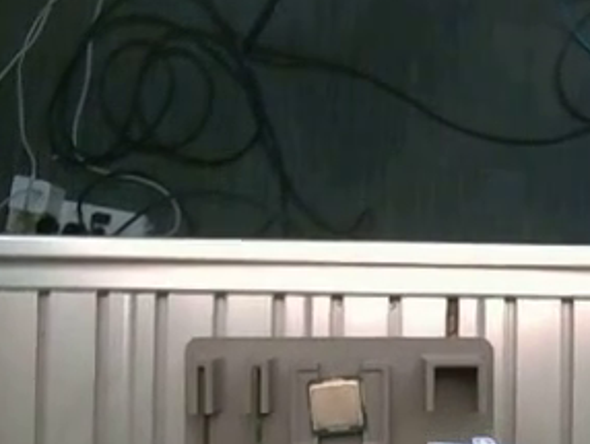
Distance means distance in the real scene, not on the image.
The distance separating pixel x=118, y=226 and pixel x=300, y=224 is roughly 0.31 m.
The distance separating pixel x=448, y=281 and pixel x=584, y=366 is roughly 0.11 m.
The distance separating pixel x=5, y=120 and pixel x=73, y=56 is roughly 0.16 m.
